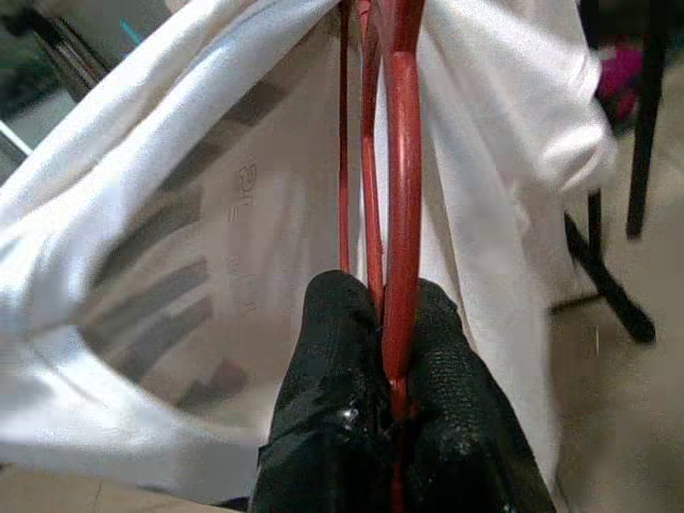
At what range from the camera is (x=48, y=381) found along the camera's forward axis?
0.476 ft

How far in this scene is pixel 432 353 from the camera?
0.065 metres

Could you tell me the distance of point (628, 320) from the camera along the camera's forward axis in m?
0.848

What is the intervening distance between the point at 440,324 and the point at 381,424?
2.0 centimetres

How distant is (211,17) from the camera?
0.119 meters

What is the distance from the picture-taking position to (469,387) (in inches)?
2.37

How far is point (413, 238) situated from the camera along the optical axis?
0.060m

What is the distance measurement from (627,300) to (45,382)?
971 mm

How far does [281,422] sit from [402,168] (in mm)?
38

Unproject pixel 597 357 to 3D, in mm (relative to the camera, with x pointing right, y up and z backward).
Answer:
(515, -209, -858)

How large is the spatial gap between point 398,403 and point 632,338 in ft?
3.230

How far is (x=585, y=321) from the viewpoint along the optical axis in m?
0.892

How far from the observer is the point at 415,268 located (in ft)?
0.204

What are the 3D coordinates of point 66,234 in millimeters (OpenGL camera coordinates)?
(-83, 6, -132)

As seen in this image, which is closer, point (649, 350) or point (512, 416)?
point (512, 416)

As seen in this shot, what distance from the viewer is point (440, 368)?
0.063 meters

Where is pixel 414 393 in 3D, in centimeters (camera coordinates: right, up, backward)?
(1.1, -2.0, -6.3)
